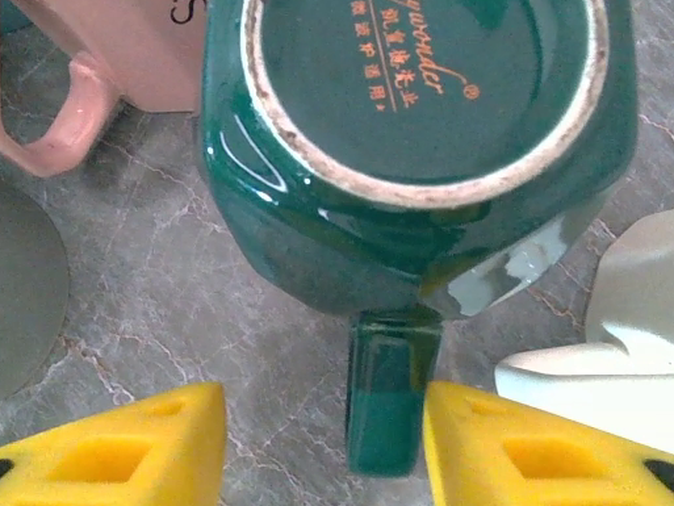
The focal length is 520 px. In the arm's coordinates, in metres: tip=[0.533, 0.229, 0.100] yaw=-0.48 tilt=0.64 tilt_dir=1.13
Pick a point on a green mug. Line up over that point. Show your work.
Green mug: at (419, 117)
Going straight down, the gripper lands at: (333, 363)
Error right in the image ≈ 0.012 m
Error up in the image ≈ 0.041 m
Image right, in the arm's axes = (cos(yaw), sin(yaw)) = (cos(-0.48), sin(-0.48)) = (0.887, -0.462)
Image up, in the arm's axes = (-sin(yaw), cos(yaw)) = (0.462, 0.887)
Move = error right * image right + error up * image up = 0.012 * (0.887, -0.462) + 0.041 * (0.462, 0.887) = (0.030, 0.031) m
Target = tip + move = (0.533, 0.229) + (0.030, 0.031) = (0.563, 0.260) m
Distance to move = sqrt(0.030^2 + 0.031^2) = 0.043 m
Already lined up (within 0.02 m)? 0.043 >= 0.02, so no
